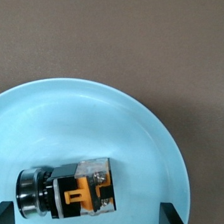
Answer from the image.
Robot, is the switch located at (x=68, y=193) under 40 millimeters from your finger tips? Yes or no? Yes.
What advance is still needed to bring the fingertips level with the dish located at (x=62, y=117) (millimetres)? Tell me briefly. About 30 millimeters.
Does the end effector need a leftward or rightward shift to align with the dish located at (x=62, y=117)? Tell me briefly. left
In this camera frame, is the dish located at (x=62, y=117) above or below where the gripper is pointing, i.e. should it move up or down? Tell me briefly. The gripper should go up.
